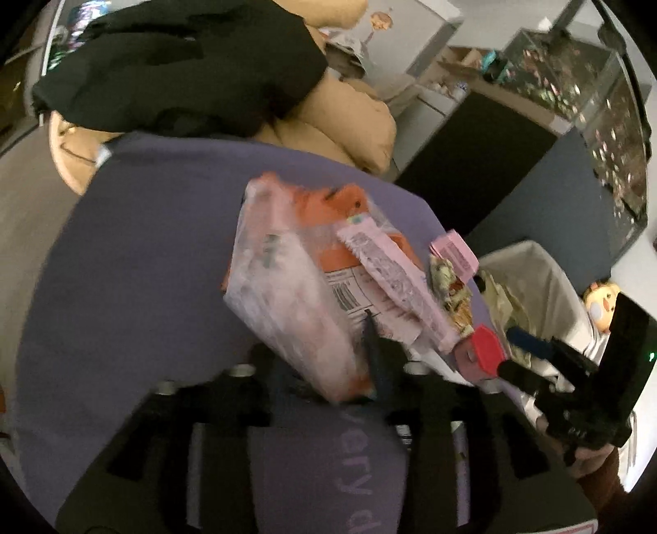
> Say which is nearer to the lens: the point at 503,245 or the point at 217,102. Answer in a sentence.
In the depth comparison of the point at 503,245 and the point at 217,102, the closer one is the point at 217,102.
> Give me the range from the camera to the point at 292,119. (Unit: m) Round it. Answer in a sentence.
From the viewpoint of this photo, the point at 292,119 is 0.53m away.
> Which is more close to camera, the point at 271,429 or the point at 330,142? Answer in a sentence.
Looking at the point at 271,429 and the point at 330,142, the camera sits closer to the point at 271,429.
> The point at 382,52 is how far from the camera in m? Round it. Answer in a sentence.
Relative to the camera, the point at 382,52 sits at a depth of 2.87m.
